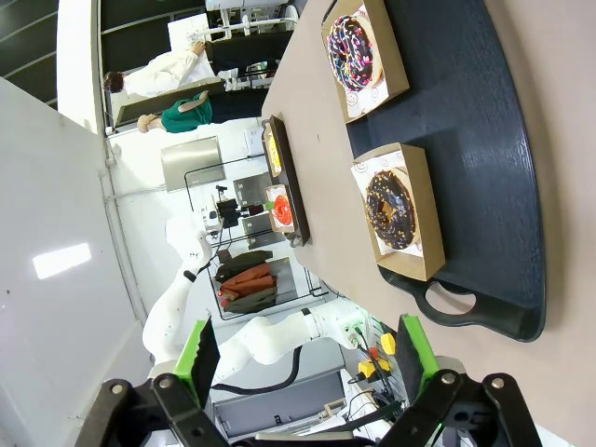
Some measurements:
Query: Please report how much more distance separates the camera from the point at <130, 66> than from the point at <34, 329>.
Result: ~1.93 meters.
Query: What's the distance to the point at <312, 230> from the camera position?
Result: ~0.91 meters.
Query: What is the distance between the camera and the point at <258, 274>?
Result: ~4.21 meters.
